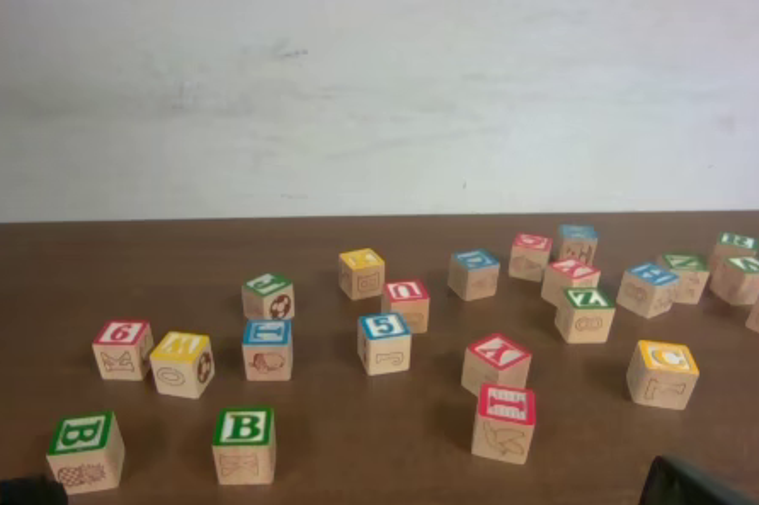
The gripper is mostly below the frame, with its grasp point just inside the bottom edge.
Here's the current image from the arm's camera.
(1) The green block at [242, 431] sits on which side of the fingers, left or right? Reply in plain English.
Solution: Compared with the jaws, the green block at [242, 431] is off to the left.
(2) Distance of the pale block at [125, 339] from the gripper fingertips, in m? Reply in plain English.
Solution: The pale block at [125, 339] lies roughly 0.310 metres from the fingertips.
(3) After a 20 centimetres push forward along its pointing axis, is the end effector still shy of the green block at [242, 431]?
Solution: no
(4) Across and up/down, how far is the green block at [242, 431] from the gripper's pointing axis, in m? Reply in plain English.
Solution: The alignment correction needed for the green block at [242, 431] in the end effector's frame is 0.050 metres to the left and 0.119 metres down.
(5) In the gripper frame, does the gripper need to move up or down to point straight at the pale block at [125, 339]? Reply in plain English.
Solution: In the tool frame, the vertical direction toward the pale block at [125, 339] is down.
